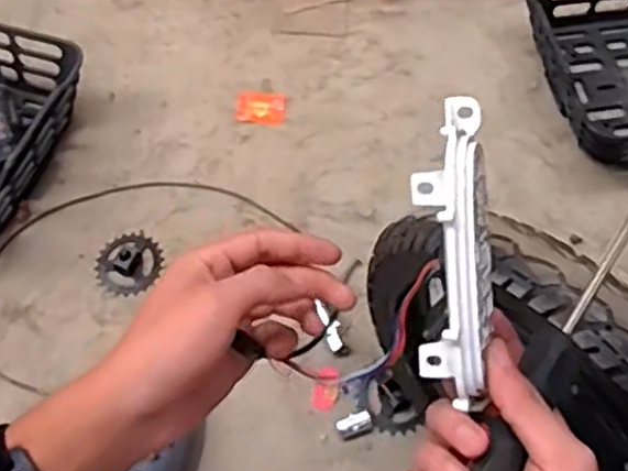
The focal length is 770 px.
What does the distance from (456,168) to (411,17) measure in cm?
95.1

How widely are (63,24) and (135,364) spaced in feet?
3.252

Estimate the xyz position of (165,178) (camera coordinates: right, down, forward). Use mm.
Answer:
(-210, -83, 1074)

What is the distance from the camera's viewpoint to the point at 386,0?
124.5cm

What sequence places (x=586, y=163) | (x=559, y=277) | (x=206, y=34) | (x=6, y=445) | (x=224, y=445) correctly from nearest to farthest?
(x=6, y=445)
(x=559, y=277)
(x=224, y=445)
(x=586, y=163)
(x=206, y=34)

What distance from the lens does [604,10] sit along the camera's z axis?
118.9 centimetres

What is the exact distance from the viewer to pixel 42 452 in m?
0.369

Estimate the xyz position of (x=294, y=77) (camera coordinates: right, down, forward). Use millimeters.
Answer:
(-31, -243, 1150)

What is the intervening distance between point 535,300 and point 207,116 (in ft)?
2.252

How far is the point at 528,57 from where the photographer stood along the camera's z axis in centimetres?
120.1

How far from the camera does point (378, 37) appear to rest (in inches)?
45.65

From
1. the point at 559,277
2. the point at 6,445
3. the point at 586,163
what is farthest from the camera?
the point at 586,163

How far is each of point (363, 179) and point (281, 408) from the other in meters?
0.315

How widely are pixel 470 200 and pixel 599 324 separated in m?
0.232

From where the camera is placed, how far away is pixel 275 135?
109.0 cm

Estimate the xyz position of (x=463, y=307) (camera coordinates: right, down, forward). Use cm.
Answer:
(6.7, 3.1, 35.8)

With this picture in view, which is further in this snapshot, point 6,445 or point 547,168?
point 547,168

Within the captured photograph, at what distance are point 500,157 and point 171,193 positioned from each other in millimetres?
467

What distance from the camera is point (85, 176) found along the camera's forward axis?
1.072 m

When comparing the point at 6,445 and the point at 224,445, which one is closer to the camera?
the point at 6,445

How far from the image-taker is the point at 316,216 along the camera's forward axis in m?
1.026

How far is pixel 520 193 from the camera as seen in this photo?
1.056 m
